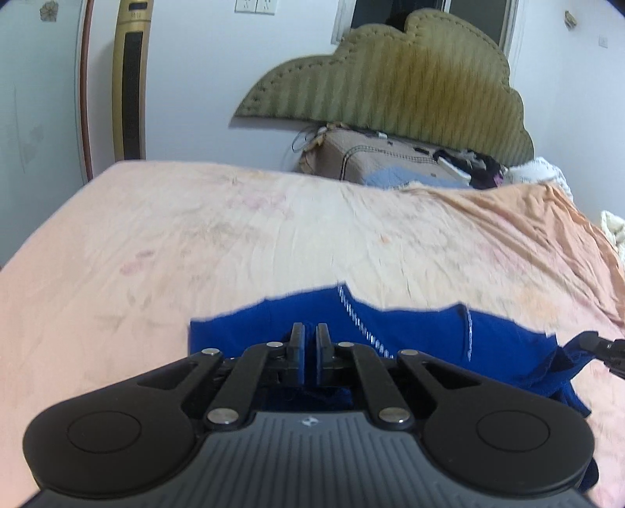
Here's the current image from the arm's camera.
> depth from camera for the surface at (x=289, y=39)
Answer in a sentence.
Along the camera's viewing axis, the surface at (x=289, y=39) is 0.994 meters out.
> Ranking the royal-blue knit sweater @ (x=430, y=336) and the olive padded headboard @ (x=391, y=78) by distance from the camera, which comes out farther? Answer in a sentence.
Between the olive padded headboard @ (x=391, y=78) and the royal-blue knit sweater @ (x=430, y=336), the one that lies farther from the camera is the olive padded headboard.
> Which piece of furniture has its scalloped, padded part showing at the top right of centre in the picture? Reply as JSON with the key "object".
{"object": "headboard"}
> please estimate depth for the pink bedsheet @ (x=274, y=235)
Answer in a sentence.
In camera coordinates, the pink bedsheet @ (x=274, y=235) has a depth of 0.416 meters.
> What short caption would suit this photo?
Robot gripper over blue fabric
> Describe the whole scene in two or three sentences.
A dark gripper reaches in from the bottom of the view toward a royal-blue garment lying on a surface covered with a stained, pale pink cloth. Behind it, a greenish padded headboard with a wavy top stands near a window, with fabrics and other items piled below it. The walls are white, and a tall gold column with a dark strip stands at the left.
> Which is farther out, the gold standing air conditioner @ (x=131, y=78) or the surface at (x=157, y=335)? Answer in a sentence.
Of the gold standing air conditioner @ (x=131, y=78) and the surface at (x=157, y=335), the more remote from the camera is the gold standing air conditioner @ (x=131, y=78).
